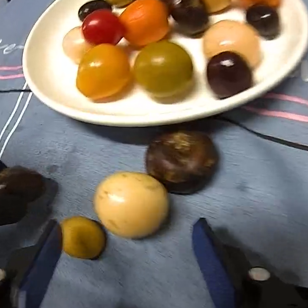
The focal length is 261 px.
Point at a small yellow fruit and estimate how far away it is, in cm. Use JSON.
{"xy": [83, 237], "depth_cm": 14.0}
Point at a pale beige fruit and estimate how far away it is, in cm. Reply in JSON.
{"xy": [132, 204], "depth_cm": 12.6}
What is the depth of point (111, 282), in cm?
13.7
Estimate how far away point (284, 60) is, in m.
0.141
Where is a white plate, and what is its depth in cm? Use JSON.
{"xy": [47, 84], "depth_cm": 19.6}
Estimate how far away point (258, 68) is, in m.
0.164
